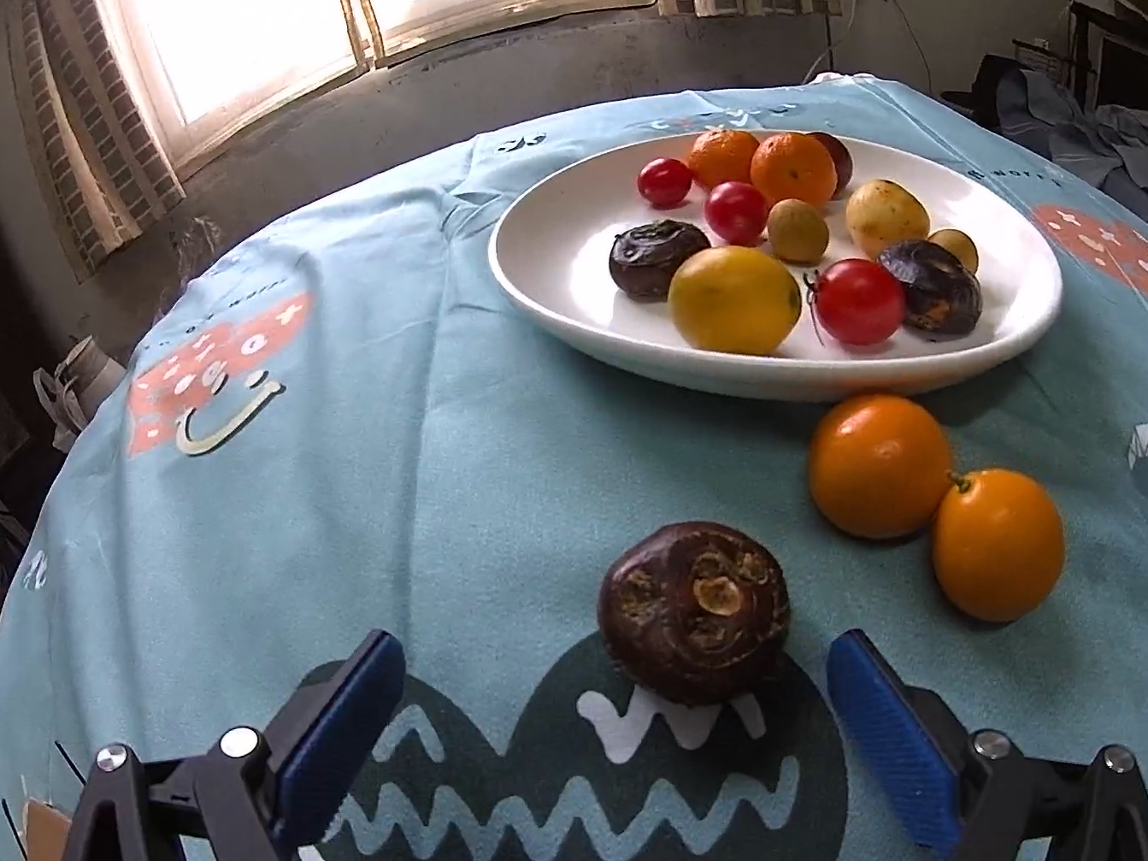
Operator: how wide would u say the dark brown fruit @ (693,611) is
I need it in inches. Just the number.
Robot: 1.7
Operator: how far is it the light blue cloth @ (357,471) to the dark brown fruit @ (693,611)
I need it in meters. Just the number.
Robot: 0.131
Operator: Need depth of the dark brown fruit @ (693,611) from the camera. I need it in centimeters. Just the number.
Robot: 10.6
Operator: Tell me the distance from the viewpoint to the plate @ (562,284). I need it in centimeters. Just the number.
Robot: 21.1
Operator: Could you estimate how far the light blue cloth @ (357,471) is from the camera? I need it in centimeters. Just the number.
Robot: 17.3
